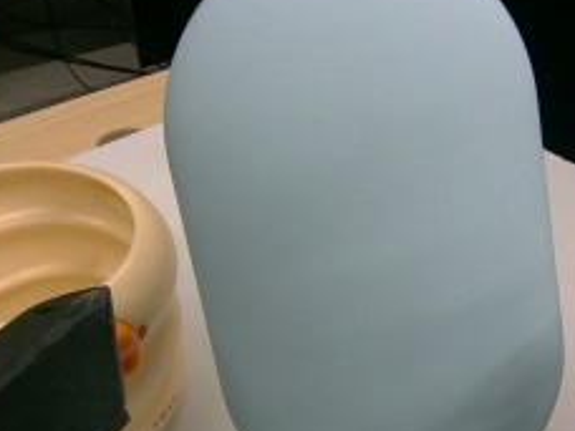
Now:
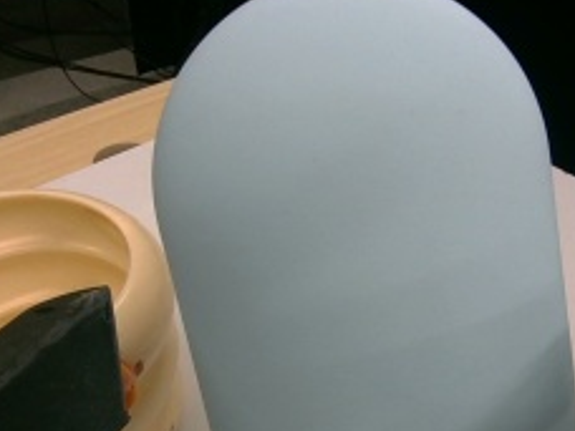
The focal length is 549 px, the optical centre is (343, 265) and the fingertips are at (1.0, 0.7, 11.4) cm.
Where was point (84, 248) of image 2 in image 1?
[89, 221]
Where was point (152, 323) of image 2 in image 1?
[155, 290]
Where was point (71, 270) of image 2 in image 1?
[77, 244]
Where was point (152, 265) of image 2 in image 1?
[156, 236]
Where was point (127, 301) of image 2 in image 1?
[129, 270]
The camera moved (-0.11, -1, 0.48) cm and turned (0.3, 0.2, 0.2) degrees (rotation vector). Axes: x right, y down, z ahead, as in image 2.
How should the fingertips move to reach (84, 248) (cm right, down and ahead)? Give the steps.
Same point in image 1: (89, 221)
Lens distortion: small
With the camera's turn undone = (89, 221) rotated by (-0.3, -0.2, -0.2) degrees = (87, 225)
Disparity in y = 225 - 248 = -23 px
Pixels from centre = 225 - 265 = -40 px
Depth = (focal length * move down - pixels from centre * move ahead) / disparity = (549 * (-1) - (-40) * 0.48) / (-23) = (-549 - (-19.2)) / (-23) = -529.8 / (-23) = 23.0 cm
Right of the camera = (x - centre x) * depth / focal length = (84 - 343) * 23.0 / 549 = -10.9 cm
Down from the camera = (y - centre y) * depth / focal length = (248 - 265) * 23.0 / 549 = -0.7 cm
Offset = (right, down, depth) - fingertips = (-10.9, -0.7, 23.0) - (1.0, 0.7, 11.4) = (-11.9, -1.4, 11.6) cm
Between the fingers? no
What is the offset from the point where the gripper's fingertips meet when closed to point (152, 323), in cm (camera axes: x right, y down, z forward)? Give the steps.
Same point in image 1: (155, 290)
Lens distortion: small
With the camera's turn undone = (155, 290) rotated by (-0.3, -0.2, -0.2) degrees = (153, 294)
Disparity in y = 294 - 323 = -29 px
Pixels from centre = 294 - 265 = 29 px
Depth = (focal length * move down - pixels from centre * move ahead) / disparity = (549 * (-1) - 29 * 0.48) / (-29) = (-549 - 13.92) / (-29) = -562.92 / (-29) = 19.4 cm
Right of the camera = (x - centre x) * depth / focal length = (152 - 343) * 19.4 / 549 = -6.7 cm
Down from the camera = (y - centre y) * depth / focal length = (323 - 265) * 19.4 / 549 = 2.0 cm
Offset = (right, down, depth) - fingertips = (-6.7, 2.0, 19.4) - (1.0, 0.7, 11.4) = (-7.7, 1.3, 8.0) cm
Between the fingers? no
